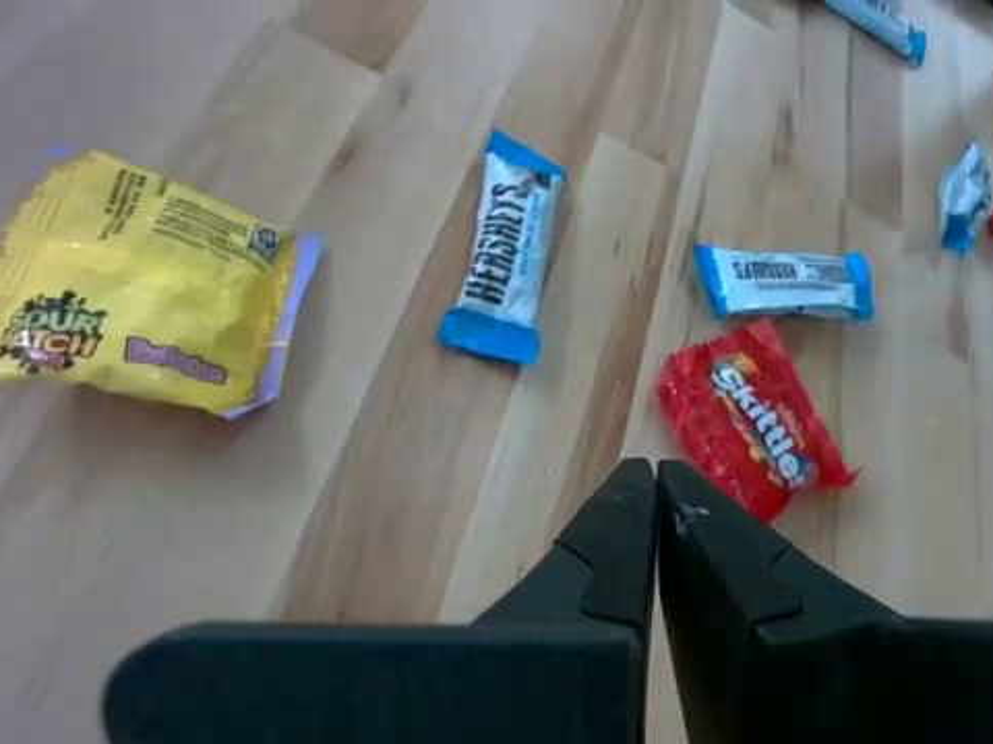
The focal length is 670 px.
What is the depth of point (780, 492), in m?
0.248
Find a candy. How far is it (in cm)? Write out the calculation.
Pixel: (751, 432)
Opposite edges: (705, 344), (789, 498)
Size in pixels = √((789 - 705)² + (498 - 344)²) = 175 px
True size ≈ 6.8 cm
Depth = focal length × true size / size in pixels = 670 × 6.8 / 175 = 26.0 cm
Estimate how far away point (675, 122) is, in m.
0.321
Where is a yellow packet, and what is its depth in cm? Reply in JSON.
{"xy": [131, 286], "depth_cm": 17.4}
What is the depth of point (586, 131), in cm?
29.4
